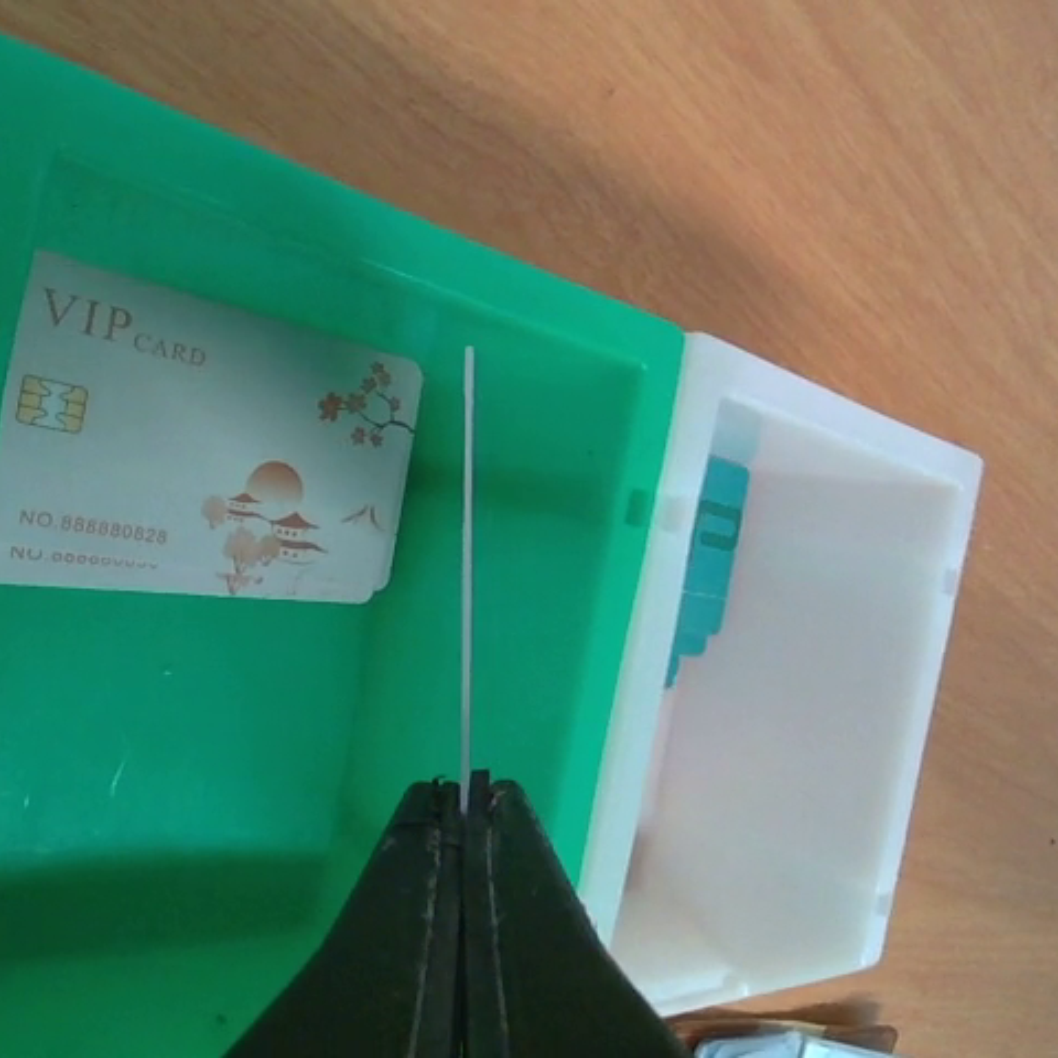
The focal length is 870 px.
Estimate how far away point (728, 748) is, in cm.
26.9
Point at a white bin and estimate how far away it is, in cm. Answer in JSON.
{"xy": [752, 814], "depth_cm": 25.9}
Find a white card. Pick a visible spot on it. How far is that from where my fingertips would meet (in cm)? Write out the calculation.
Where the fingertips would meet: pixel (463, 828), depth ≈ 9.5 cm
White card: pixel (192, 446), depth ≈ 17.3 cm
Forward = object depth − fingertip depth = 17.3 − 9.5 = 7.8 cm
Right of the fingertips ≈ -5.4 cm
Down from the fingertips ≈ -4.9 cm
Straight-line distance = √(forward² + right² + down²) = √(7.8² + (-5.4)² + (-4.9)²) = 10.7 cm
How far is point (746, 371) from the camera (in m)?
0.171
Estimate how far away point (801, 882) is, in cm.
24.4
